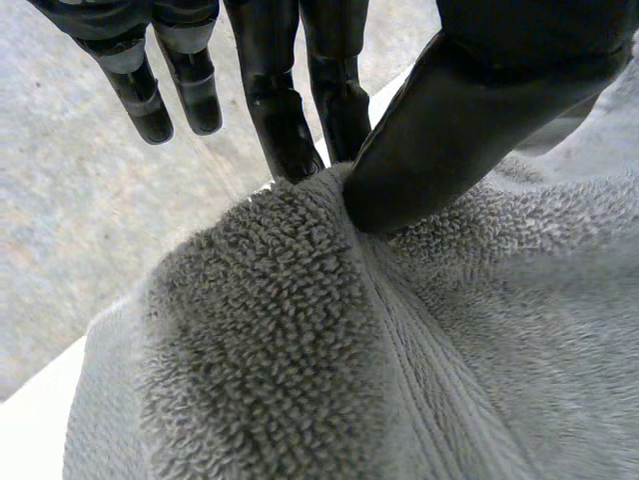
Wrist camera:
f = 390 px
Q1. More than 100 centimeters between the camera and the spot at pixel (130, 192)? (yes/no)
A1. No

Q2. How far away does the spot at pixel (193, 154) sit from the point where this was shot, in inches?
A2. Roughly 26.5 inches

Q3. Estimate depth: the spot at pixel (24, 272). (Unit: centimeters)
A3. Roughly 56.3 centimeters

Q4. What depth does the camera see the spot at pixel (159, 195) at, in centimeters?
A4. Roughly 65.1 centimeters

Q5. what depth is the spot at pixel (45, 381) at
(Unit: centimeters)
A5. Roughly 55.8 centimeters

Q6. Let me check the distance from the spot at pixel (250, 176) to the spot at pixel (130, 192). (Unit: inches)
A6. Roughly 8.3 inches

